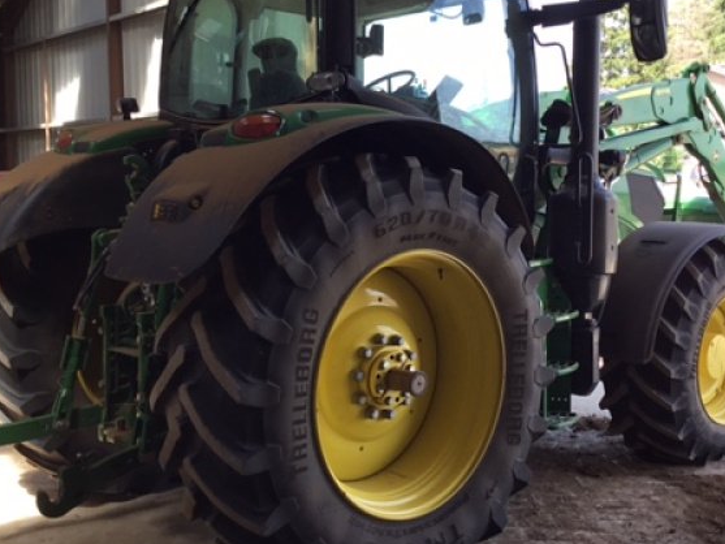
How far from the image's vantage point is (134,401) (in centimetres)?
317

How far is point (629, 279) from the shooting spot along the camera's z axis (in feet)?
13.6

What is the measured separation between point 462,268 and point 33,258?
5.81ft

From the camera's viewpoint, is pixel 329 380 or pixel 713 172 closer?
pixel 329 380

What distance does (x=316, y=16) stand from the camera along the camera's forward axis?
3.23m

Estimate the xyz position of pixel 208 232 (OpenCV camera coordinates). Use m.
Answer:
(-0.41, -0.11, 2.47)

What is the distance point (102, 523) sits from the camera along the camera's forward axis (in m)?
3.80

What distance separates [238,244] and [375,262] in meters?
0.42

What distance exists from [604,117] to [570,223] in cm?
105

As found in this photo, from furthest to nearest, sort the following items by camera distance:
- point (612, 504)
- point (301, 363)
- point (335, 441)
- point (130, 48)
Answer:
1. point (130, 48)
2. point (612, 504)
3. point (335, 441)
4. point (301, 363)

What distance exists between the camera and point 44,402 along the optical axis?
3602mm

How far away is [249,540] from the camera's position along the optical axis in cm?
261

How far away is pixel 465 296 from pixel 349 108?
773 millimetres

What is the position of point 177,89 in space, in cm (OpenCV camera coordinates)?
(-78, -77, 386)

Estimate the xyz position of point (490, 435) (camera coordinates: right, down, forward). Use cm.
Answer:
(44, 56, 317)

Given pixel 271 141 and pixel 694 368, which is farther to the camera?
pixel 694 368

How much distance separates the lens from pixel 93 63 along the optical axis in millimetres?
17640

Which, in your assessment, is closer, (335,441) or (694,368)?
(335,441)

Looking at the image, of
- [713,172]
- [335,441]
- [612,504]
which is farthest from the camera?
[713,172]

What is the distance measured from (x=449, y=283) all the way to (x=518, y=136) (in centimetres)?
107

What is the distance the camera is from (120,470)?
9.43 feet

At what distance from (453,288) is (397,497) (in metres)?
0.73

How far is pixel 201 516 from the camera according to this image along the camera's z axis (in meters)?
2.61
